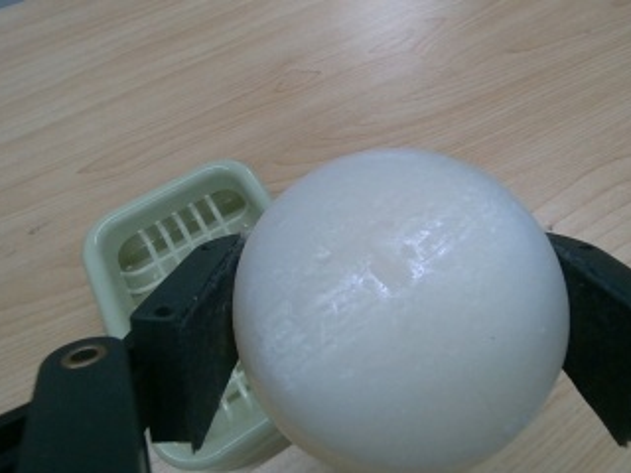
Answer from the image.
depth from camera for pixel column 622, row 251
Use mm. Digits only. 202
Which one is closer up, pixel column 452, row 85 or pixel column 211, row 251? pixel column 211, row 251
Between pixel column 229, row 115 and pixel column 71, row 365, which is nearer the lens? pixel column 71, row 365
depth check: pixel column 432, row 371 vs pixel column 4, row 48, which is farther pixel column 4, row 48
Estimate the real-world distance between pixel column 4, row 48 and pixel column 622, row 251. Use mm. Digits only. 411
How far is pixel column 211, row 251 to pixel column 452, row 85, in mm? Digits only. 224
